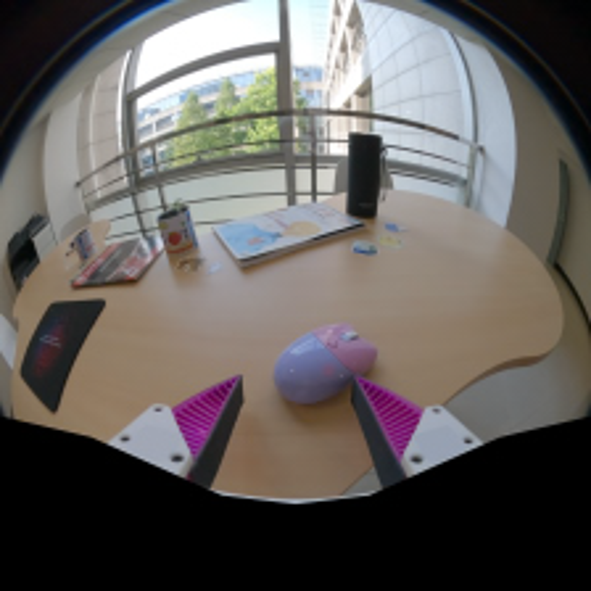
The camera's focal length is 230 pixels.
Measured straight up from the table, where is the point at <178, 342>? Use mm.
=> 0 millimetres.
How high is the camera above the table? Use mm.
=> 197 millimetres.
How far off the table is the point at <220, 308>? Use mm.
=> 0 millimetres.
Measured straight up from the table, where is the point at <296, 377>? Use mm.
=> 32 millimetres.
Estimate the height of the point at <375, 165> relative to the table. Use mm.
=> 137 millimetres.
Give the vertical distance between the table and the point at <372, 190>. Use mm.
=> 74 millimetres.
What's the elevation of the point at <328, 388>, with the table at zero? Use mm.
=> 23 millimetres.
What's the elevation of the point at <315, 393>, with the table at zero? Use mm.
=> 22 millimetres.
